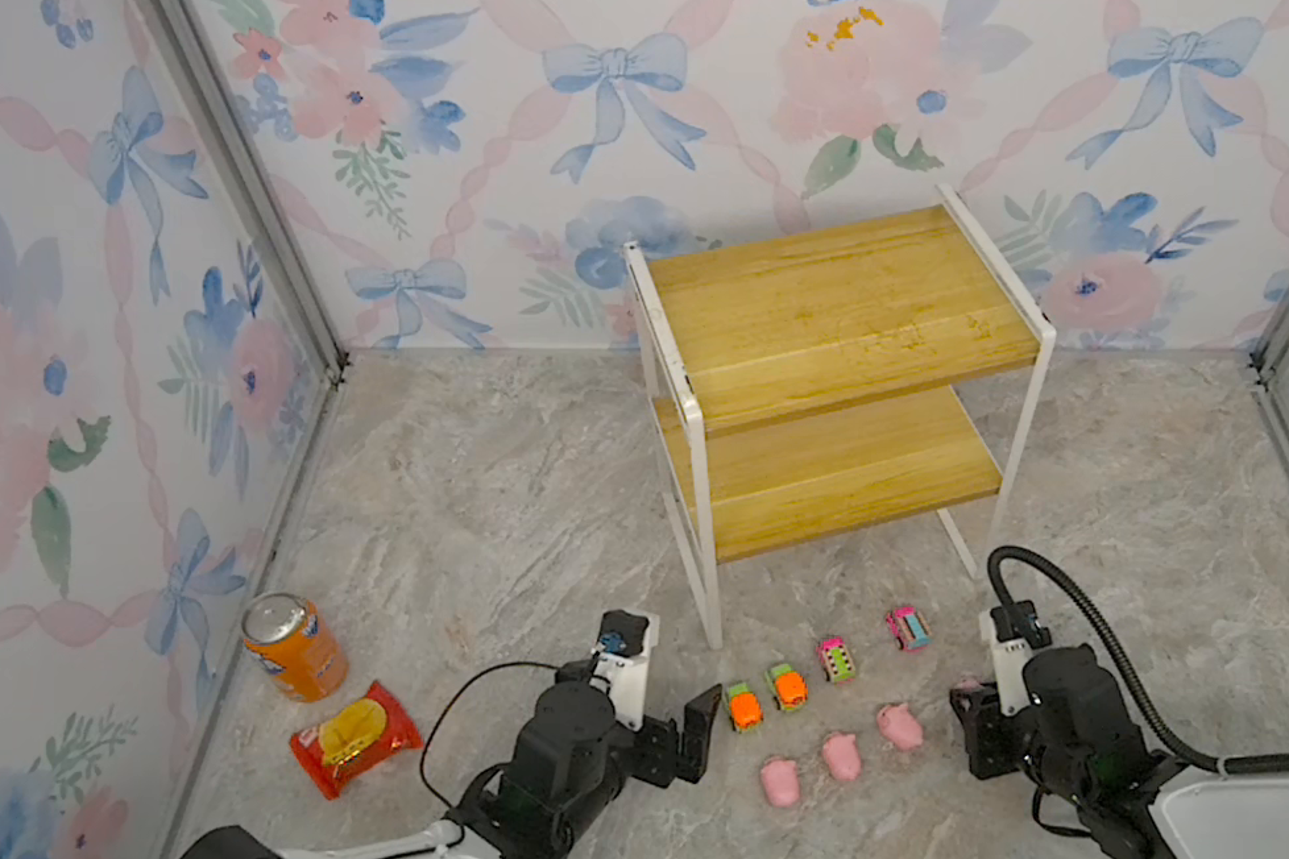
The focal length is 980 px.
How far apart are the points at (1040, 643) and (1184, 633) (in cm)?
26.8
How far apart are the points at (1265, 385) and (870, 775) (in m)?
0.75
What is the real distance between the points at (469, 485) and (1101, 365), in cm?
77.4
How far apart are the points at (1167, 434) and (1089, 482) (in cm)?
12.5
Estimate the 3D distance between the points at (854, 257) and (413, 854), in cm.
56.4
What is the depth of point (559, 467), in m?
1.12
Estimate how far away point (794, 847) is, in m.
0.86
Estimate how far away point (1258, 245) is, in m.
1.13
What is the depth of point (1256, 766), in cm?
60.2
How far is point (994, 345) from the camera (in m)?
0.78
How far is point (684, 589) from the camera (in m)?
0.98
